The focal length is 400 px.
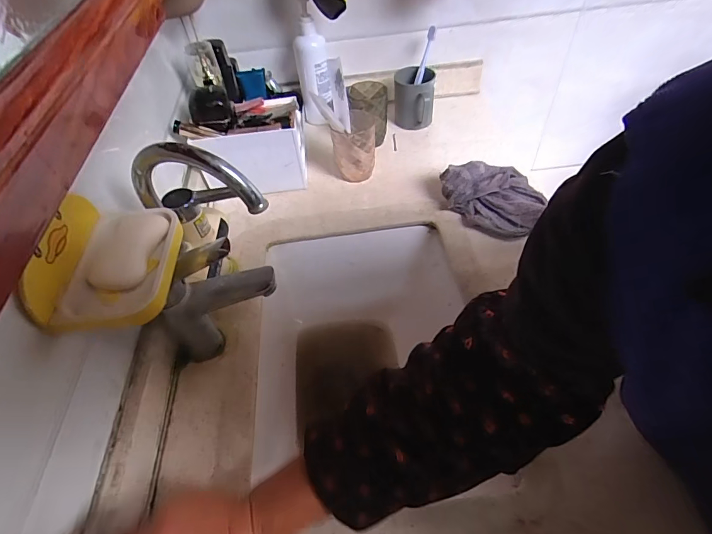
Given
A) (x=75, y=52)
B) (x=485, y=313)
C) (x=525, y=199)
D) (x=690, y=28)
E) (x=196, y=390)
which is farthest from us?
(x=690, y=28)

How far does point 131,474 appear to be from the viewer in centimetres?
39.0

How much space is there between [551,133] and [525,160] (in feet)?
0.33

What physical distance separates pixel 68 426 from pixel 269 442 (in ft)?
0.92

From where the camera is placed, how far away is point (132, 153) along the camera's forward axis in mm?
629

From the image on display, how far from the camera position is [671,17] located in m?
0.80

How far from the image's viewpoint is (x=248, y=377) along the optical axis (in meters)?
0.50

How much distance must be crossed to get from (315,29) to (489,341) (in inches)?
28.51

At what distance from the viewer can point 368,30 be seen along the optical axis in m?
0.81

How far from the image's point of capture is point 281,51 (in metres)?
0.83

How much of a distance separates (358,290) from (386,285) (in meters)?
0.05

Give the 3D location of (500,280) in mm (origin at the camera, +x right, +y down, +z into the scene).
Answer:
(202, 19, 554)

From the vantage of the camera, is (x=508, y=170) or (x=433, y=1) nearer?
(x=508, y=170)

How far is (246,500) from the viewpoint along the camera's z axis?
34.9 cm

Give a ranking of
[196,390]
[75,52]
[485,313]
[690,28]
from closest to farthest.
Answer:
1. [75,52]
2. [485,313]
3. [196,390]
4. [690,28]

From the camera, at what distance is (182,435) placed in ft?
1.49

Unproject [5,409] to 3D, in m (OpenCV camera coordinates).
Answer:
(-0.273, 0.111, 0.308)

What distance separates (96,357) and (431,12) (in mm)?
825

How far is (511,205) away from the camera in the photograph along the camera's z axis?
60.5 cm

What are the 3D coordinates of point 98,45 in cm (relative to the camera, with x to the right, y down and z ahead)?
(-15.6, -13.4, 24.0)

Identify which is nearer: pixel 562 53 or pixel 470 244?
pixel 470 244

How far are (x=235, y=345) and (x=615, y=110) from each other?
100.8cm
